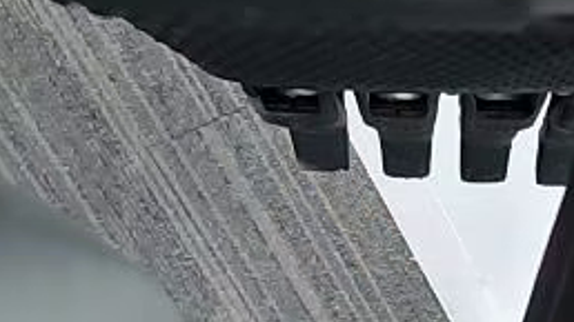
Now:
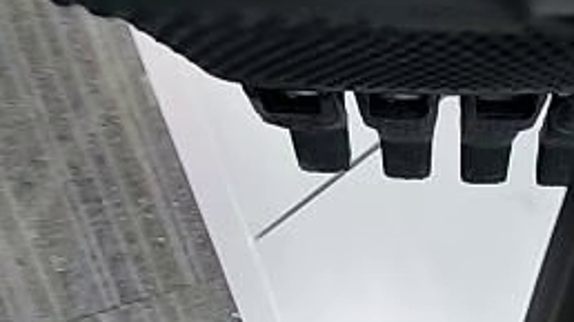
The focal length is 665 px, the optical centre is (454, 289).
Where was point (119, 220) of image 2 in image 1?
hidden
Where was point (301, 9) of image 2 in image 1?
on the gripper
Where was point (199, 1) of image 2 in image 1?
on the gripper
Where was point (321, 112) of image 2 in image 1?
on the gripper
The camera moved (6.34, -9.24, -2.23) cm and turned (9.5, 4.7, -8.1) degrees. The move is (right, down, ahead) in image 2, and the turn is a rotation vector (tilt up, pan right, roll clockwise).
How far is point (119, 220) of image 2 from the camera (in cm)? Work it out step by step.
Same point in image 1: hidden, so can't triangulate
Depth by eye ≈ 57.3 cm
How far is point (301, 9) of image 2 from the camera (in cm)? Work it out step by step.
Same point in image 1: it moves with the camera, so can't triangulate
Depth by eye ≈ 5.2 cm
